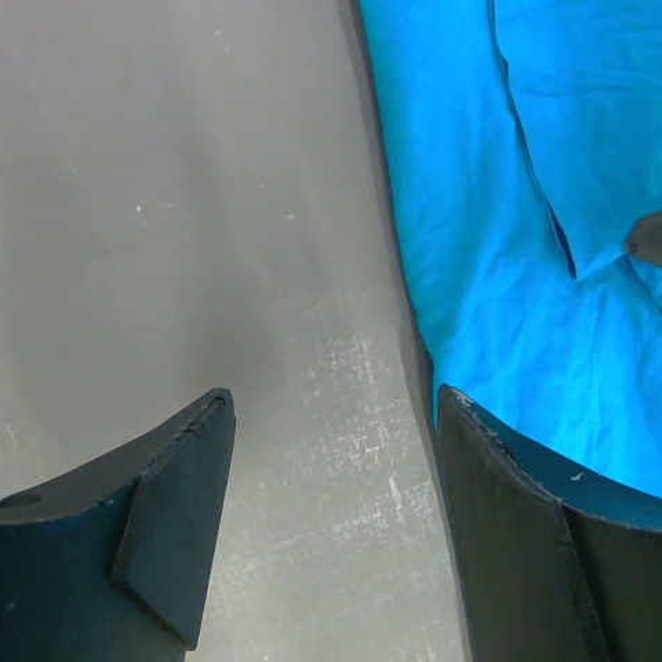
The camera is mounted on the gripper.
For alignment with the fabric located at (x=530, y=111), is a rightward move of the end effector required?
yes
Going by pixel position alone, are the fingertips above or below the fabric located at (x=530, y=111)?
below
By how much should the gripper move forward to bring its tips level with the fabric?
13.2 cm
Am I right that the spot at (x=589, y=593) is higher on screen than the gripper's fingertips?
no
